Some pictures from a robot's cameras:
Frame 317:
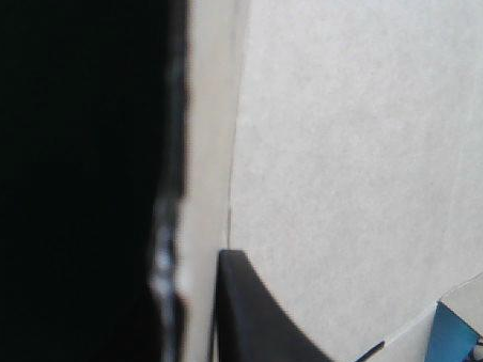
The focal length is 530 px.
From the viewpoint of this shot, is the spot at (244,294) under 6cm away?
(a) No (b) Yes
a
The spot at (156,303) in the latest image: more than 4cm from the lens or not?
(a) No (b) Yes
b
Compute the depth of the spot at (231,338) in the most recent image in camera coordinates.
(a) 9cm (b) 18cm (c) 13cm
a
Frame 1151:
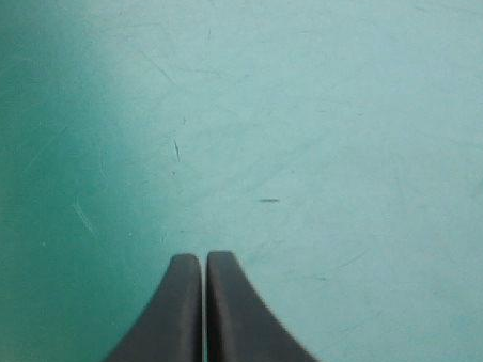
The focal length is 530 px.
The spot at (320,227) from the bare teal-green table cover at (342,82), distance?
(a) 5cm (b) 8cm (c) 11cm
b
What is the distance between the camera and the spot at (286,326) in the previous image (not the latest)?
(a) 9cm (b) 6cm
a
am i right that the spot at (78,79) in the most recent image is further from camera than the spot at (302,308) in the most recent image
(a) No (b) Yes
b
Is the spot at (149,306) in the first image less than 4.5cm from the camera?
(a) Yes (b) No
b
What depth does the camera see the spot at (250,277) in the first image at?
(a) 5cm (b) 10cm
b
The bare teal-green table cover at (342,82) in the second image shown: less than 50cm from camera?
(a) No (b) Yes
b
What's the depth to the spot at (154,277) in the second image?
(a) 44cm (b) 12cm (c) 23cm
c
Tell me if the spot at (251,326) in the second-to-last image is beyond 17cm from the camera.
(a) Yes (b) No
b
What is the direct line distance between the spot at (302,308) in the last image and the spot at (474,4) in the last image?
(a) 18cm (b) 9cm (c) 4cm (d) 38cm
a
